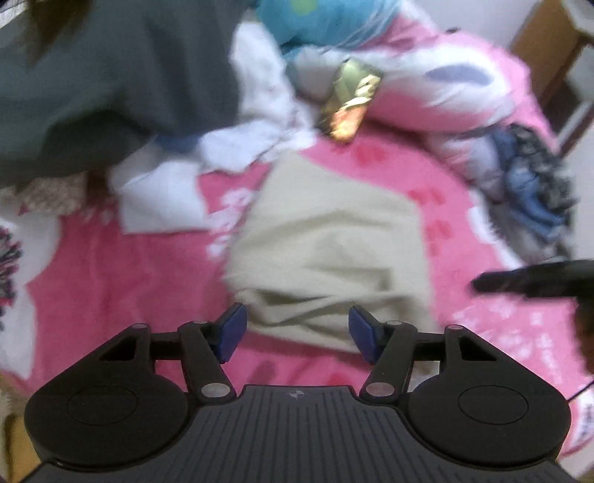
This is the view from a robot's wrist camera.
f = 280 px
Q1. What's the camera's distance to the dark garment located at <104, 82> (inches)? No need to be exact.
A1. ~5 in

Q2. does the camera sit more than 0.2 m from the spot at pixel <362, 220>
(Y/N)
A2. Y

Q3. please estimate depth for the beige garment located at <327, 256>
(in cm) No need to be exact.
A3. ~26 cm

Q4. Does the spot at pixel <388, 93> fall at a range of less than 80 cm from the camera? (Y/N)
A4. Y

